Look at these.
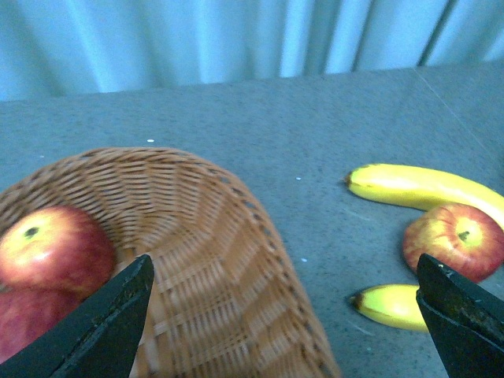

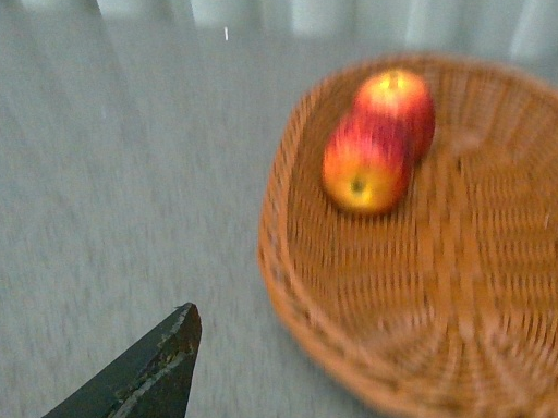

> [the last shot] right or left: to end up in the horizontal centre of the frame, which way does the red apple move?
left
